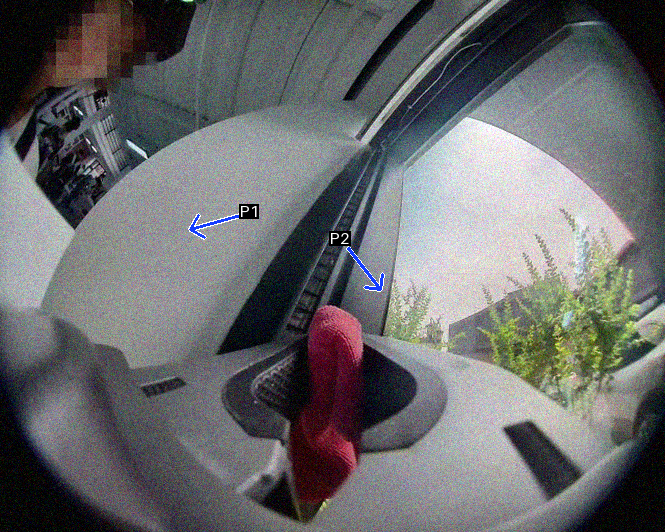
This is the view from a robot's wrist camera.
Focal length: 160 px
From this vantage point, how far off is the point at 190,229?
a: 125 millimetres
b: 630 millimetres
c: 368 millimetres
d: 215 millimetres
a
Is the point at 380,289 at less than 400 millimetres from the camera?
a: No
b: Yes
b
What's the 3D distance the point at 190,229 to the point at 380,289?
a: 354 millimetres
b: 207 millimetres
b
